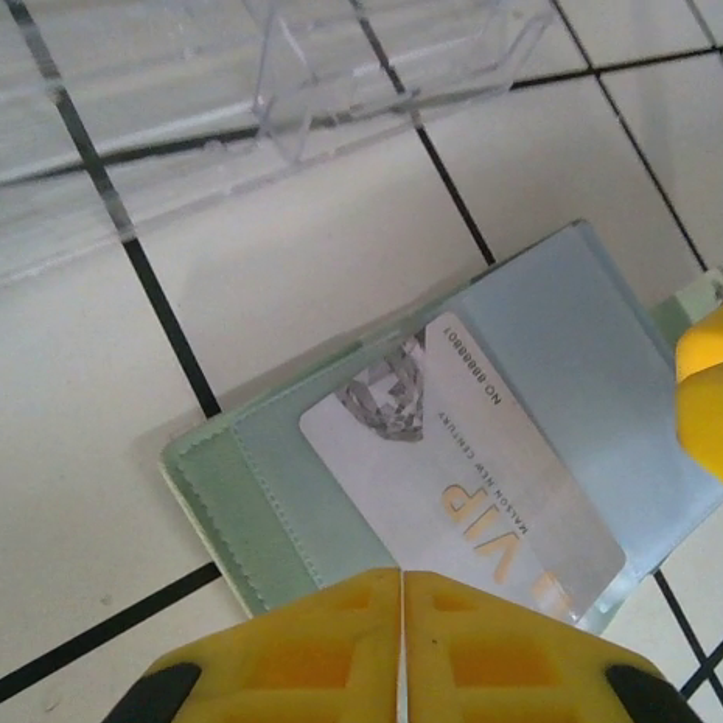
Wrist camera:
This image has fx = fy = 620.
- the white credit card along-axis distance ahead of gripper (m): 0.062
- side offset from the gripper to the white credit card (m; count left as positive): -0.011
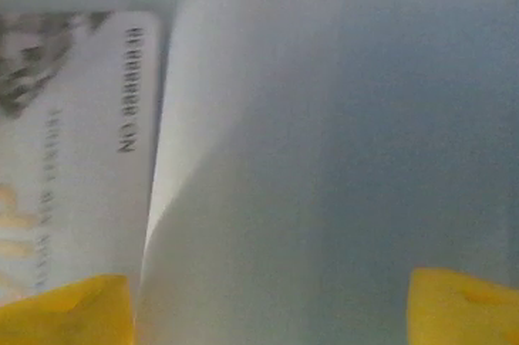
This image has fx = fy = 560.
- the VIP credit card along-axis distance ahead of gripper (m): 0.023
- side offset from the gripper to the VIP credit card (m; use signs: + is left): +0.046
